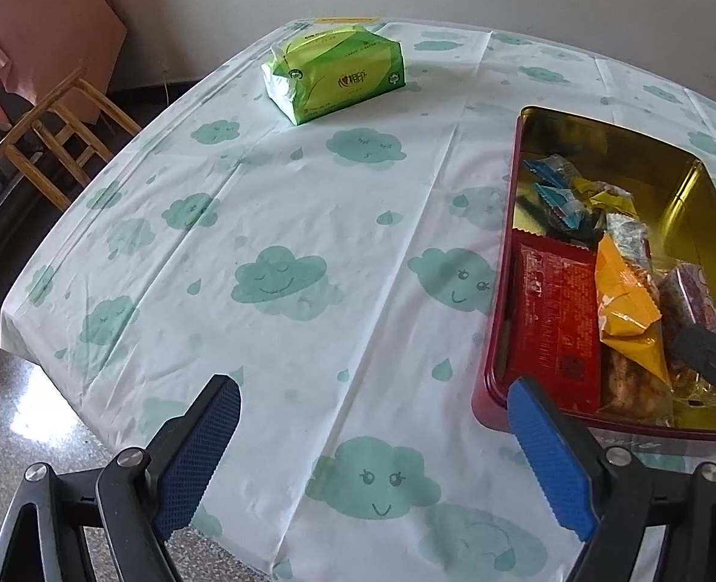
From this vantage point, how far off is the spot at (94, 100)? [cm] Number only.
80.9
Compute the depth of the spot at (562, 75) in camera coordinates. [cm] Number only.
37.0
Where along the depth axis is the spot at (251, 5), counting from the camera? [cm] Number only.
117.5
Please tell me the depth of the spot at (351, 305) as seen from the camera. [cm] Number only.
23.4
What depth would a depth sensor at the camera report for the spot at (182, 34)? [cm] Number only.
139.2
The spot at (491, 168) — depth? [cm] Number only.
28.4
